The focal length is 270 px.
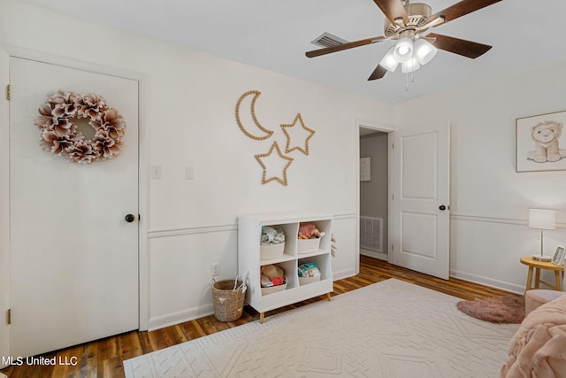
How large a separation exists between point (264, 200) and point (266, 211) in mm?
113

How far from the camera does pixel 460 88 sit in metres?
3.38

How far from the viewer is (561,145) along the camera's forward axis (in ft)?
8.77

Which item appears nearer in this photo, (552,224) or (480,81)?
(552,224)

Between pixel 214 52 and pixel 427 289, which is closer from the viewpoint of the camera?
pixel 214 52

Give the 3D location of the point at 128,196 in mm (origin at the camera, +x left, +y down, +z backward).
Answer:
(1203, 55, -2131)

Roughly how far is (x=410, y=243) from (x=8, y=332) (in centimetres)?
407

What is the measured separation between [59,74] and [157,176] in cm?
93

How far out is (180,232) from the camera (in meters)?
2.32

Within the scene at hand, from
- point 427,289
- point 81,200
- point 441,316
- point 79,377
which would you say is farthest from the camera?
point 427,289

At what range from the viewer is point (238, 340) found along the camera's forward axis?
2025 millimetres

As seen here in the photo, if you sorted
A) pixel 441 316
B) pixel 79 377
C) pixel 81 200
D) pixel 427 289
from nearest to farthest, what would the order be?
pixel 79 377
pixel 81 200
pixel 441 316
pixel 427 289

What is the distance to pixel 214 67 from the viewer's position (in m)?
2.50

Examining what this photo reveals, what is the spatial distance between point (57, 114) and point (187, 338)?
1.81 meters

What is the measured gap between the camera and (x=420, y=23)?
155 centimetres

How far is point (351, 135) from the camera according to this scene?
11.6 feet

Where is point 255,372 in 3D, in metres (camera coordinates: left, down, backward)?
(0.17, 1.12, -1.67)

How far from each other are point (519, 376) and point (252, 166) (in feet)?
7.55

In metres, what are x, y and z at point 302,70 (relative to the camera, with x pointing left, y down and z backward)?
(-0.20, -1.23, -2.84)

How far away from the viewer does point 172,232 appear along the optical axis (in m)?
2.28

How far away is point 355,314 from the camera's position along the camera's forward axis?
7.98 ft

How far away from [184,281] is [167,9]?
2071 mm

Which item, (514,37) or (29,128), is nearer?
(29,128)
